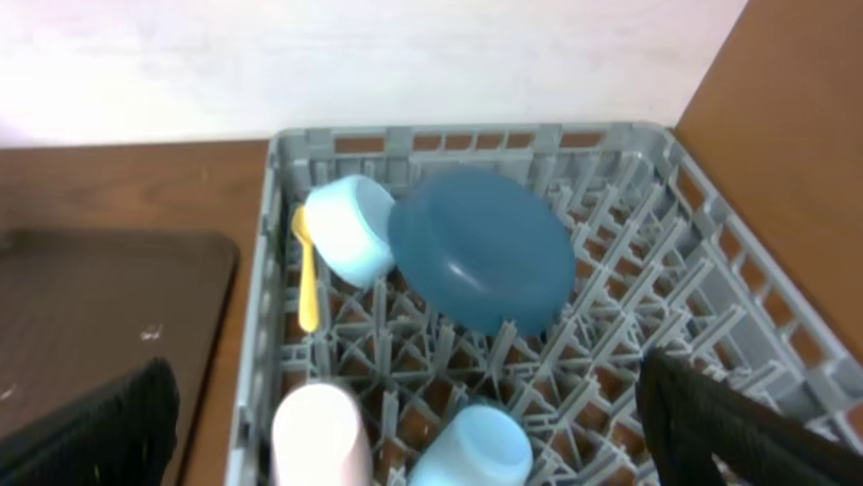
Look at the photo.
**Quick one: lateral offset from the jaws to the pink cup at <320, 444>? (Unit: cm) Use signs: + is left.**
5.0

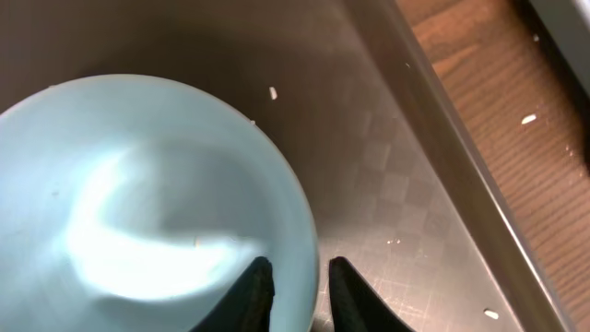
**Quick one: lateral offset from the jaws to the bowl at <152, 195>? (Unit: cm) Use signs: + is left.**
5.8

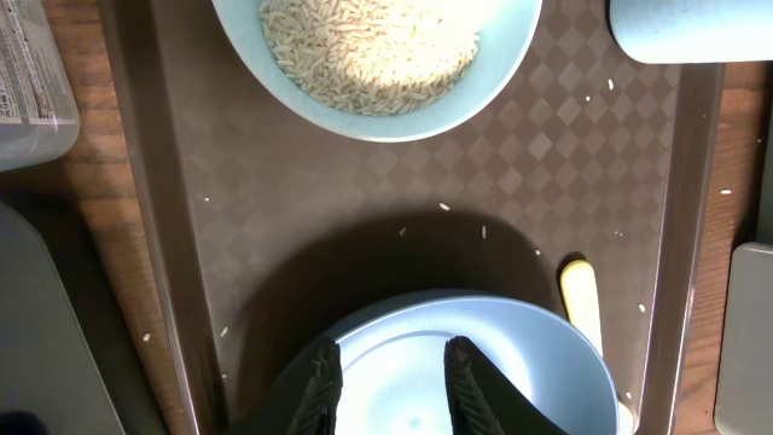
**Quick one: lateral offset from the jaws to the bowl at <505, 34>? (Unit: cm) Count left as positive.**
-4.8

